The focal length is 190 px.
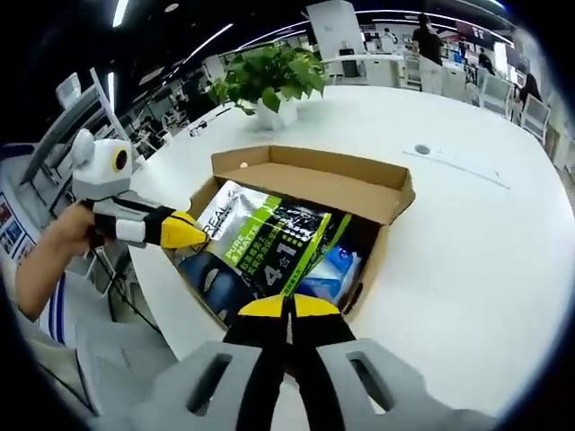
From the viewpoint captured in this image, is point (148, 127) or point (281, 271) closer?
point (281, 271)

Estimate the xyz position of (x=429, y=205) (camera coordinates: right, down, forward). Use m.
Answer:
(0.232, -0.012, 0.248)

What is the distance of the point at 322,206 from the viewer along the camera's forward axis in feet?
0.646

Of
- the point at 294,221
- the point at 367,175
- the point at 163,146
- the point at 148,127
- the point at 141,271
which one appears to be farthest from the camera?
the point at 148,127

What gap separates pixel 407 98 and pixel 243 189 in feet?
2.535

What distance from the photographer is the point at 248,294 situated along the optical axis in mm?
141

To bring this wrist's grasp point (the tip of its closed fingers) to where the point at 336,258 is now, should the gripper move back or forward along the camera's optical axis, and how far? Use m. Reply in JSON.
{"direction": "forward", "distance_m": 0.072}

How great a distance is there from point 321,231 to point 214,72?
695.5 cm

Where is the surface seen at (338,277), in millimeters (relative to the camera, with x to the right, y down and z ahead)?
(51, 67, 180)

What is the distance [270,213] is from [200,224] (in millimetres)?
83

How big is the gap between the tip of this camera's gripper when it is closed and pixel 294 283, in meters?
0.009

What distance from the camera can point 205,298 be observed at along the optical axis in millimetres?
150

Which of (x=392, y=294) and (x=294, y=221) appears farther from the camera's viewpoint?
(x=392, y=294)

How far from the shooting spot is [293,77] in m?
0.446

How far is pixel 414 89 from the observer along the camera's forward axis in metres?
1.840

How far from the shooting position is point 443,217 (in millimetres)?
225

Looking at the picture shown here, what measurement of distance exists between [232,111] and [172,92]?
18.821ft

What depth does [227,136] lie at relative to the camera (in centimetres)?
71.5

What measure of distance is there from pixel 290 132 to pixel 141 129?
5857 millimetres

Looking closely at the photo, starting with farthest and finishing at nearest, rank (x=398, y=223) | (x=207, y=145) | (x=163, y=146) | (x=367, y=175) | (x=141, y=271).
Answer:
1. (x=163, y=146)
2. (x=207, y=145)
3. (x=141, y=271)
4. (x=367, y=175)
5. (x=398, y=223)

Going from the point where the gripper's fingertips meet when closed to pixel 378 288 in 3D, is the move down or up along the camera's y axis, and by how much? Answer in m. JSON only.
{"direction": "down", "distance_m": 0.039}

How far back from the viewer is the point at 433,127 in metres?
0.383

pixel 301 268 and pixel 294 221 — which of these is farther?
pixel 294 221

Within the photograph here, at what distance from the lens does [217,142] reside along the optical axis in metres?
0.717

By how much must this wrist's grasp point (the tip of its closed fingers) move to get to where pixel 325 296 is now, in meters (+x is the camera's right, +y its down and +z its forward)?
(0.025, 0.026, 0.040)

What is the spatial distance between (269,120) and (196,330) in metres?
0.611

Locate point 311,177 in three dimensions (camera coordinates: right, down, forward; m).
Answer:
(0.038, -0.059, 0.313)
